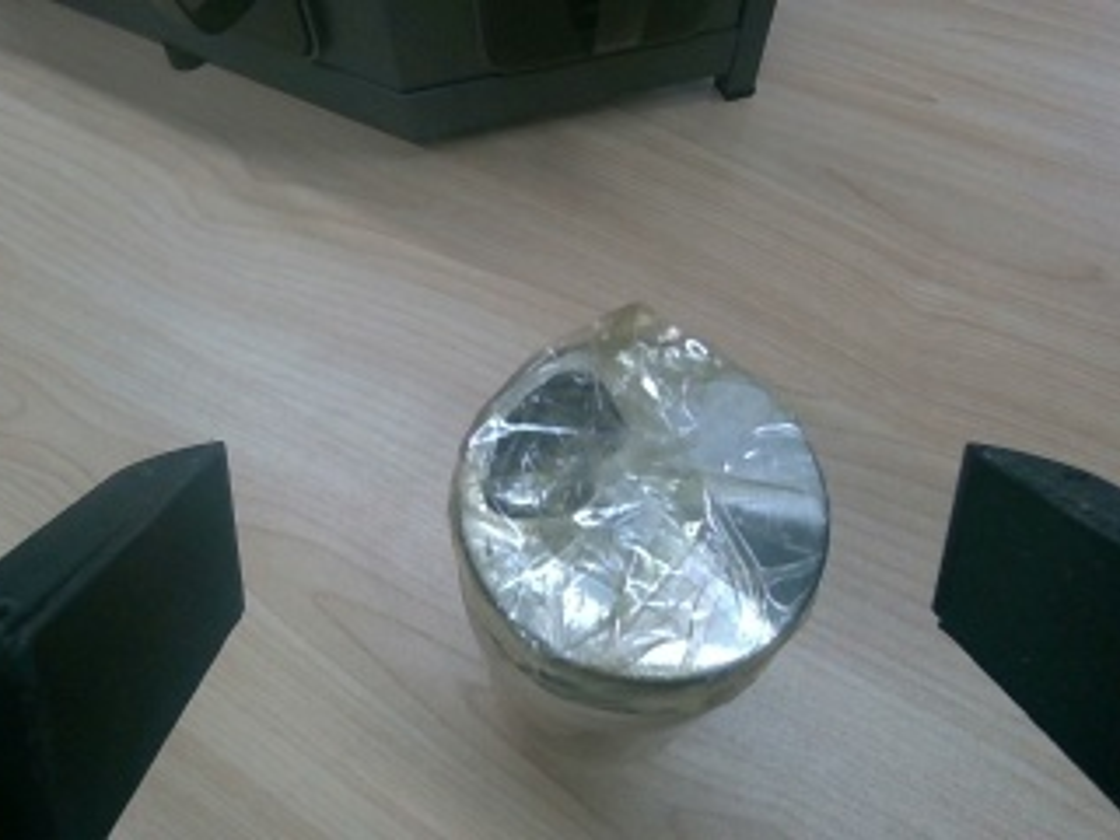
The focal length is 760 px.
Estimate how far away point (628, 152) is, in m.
0.29
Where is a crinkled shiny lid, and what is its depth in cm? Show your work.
Pixel: (635, 526)
Edge pixels: (540, 358), (742, 661)
Size in the image = sqrt((742 - 540)^2 + (661 - 358)^2) = 364 px
True size: about 5.0 cm
Distance = focal length * true size / size in the image = 760 * 5.0 / 364 = 10.4 cm
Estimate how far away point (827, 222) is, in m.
0.27
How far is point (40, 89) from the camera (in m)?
0.32
